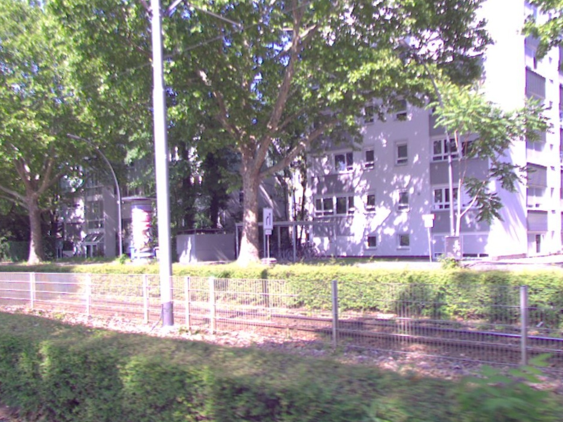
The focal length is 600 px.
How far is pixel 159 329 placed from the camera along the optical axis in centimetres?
1070

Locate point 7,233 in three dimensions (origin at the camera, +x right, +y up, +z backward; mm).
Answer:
(-26605, -2217, -59142)

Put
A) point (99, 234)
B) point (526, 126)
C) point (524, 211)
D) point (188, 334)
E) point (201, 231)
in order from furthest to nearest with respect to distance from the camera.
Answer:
point (99, 234) > point (201, 231) > point (524, 211) > point (526, 126) > point (188, 334)

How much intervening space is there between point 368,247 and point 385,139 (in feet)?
23.1

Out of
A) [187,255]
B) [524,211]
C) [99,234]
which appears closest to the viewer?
[524,211]

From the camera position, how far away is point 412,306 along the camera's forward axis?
10.6 metres

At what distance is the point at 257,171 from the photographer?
31.2 m

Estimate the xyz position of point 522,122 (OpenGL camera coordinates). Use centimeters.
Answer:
(935, 332, -2289)

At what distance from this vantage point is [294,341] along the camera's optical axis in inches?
352

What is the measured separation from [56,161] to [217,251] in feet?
50.8

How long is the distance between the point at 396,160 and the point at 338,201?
7.98 m

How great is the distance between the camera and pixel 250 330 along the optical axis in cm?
1031

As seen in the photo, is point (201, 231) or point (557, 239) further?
point (201, 231)

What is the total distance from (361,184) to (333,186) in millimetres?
2343

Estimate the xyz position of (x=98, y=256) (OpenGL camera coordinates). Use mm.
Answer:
(-17396, -4233, -57486)

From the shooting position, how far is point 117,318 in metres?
13.0

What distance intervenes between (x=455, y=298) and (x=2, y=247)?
58.1 meters

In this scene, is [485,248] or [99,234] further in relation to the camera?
[99,234]

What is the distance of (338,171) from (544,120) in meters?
23.1

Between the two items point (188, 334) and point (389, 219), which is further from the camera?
point (389, 219)

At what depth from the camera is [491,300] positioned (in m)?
9.49

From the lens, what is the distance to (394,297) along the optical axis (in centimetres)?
1072

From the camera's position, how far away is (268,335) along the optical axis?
31.6 ft
